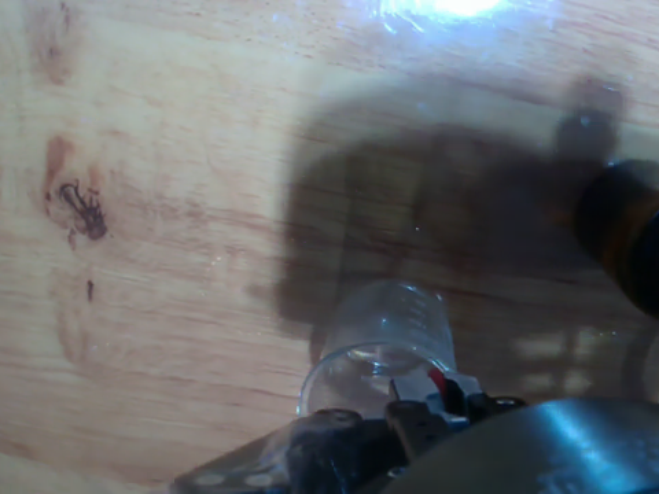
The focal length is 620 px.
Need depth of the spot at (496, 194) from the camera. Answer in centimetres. Estimated at 31.3 cm.
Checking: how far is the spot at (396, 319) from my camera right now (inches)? It's roughly 10.3 in from the lens.
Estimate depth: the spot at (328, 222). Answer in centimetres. It's 32.7 cm away.
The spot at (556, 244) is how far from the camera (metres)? Approximately 0.318 m.
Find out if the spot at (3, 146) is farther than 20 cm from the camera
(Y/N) Y
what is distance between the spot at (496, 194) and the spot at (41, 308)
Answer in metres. Around 0.263 m, point to point.
